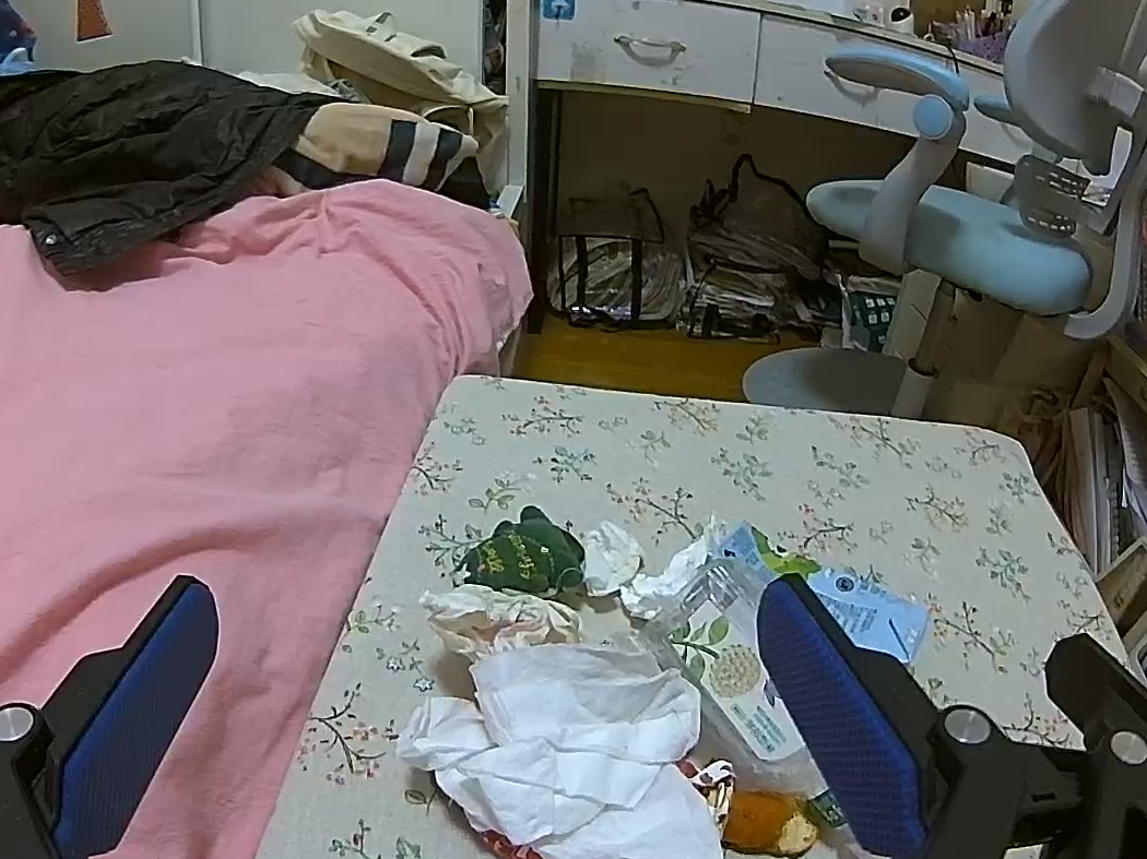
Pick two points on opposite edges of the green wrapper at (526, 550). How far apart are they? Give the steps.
True span ≈ 5.7 cm
Opposite edges: (479, 542), (583, 560)
Span in pixels = √((583 - 479)² + (560 - 542)²) = 106 px
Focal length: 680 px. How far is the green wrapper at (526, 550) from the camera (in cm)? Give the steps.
Depth = focal length · true span / span in pixels = 680 · 5.7 / 106 = 36.6 cm
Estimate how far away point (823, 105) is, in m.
1.08
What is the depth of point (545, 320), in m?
1.60
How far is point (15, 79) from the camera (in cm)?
89.0
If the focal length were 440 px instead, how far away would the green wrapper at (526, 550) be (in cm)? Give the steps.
Depth = focal length · true span / span in pixels = 440 · 5.7 / 106 = 23.7 cm
